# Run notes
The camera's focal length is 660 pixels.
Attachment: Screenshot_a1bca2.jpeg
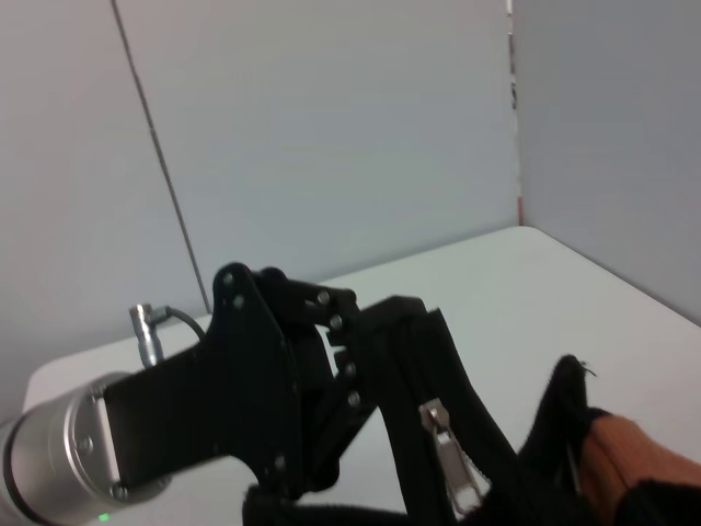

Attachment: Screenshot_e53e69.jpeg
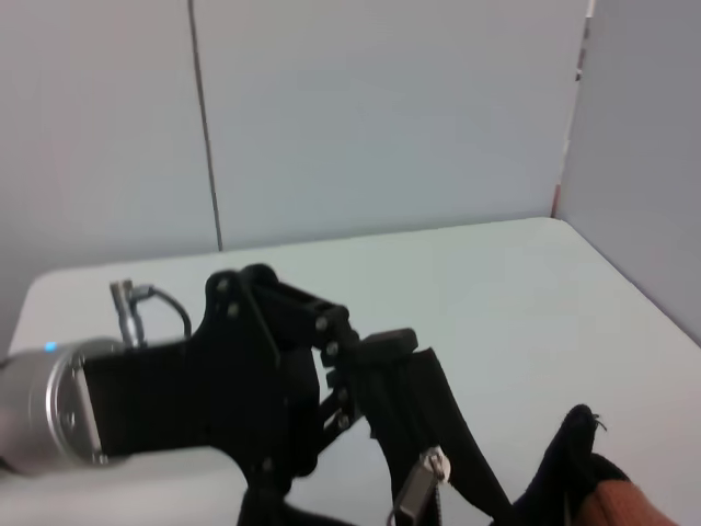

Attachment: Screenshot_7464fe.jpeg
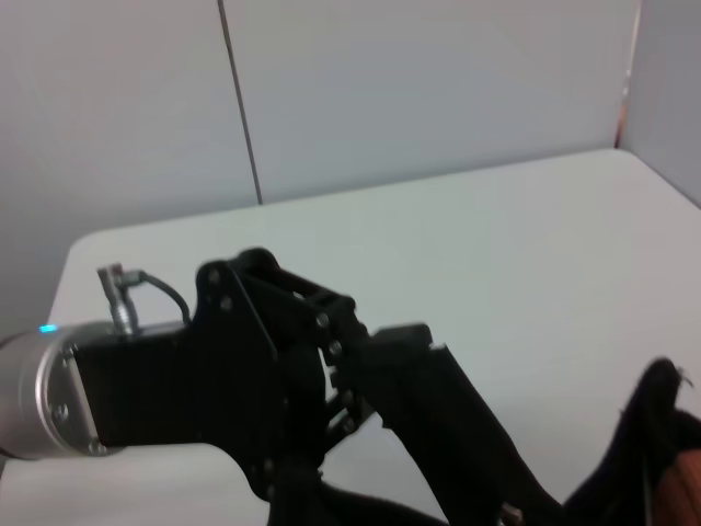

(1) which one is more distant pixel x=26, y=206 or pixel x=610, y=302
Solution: Pixel x=26, y=206.
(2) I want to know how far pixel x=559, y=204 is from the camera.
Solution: 64cm.
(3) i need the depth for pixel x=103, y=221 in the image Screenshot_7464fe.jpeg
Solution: 68cm.
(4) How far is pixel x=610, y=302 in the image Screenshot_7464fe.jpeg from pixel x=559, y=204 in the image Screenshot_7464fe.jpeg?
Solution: 15cm.
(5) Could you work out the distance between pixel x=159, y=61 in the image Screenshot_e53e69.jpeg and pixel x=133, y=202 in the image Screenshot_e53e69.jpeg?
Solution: 15cm.
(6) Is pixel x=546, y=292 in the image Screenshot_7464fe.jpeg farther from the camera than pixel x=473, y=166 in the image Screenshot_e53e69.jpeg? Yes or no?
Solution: No.
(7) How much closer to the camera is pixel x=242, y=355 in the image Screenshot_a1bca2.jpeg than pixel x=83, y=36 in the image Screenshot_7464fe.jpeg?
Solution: 37cm.
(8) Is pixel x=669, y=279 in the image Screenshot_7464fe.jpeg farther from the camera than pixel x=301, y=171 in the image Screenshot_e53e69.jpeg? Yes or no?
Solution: No.
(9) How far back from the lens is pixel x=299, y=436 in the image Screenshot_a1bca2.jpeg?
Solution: 20cm.
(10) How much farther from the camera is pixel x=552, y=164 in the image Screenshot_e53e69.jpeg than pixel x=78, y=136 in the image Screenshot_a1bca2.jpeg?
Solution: 13cm.
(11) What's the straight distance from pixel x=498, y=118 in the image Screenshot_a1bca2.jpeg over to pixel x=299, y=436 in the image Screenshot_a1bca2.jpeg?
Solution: 63cm.
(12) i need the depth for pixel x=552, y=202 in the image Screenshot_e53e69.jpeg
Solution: 79cm.
